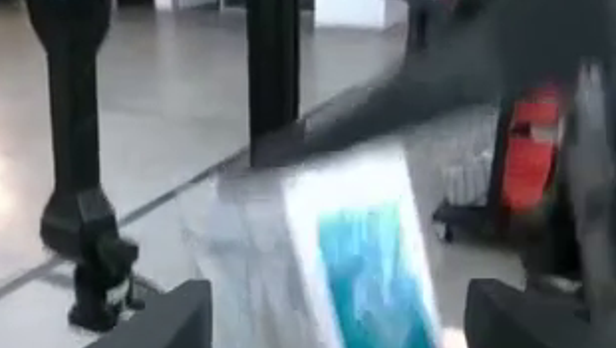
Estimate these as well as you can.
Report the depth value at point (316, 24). 580.9 centimetres
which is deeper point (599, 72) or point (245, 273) Point (599, 72)
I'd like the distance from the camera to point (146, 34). 578.2 centimetres
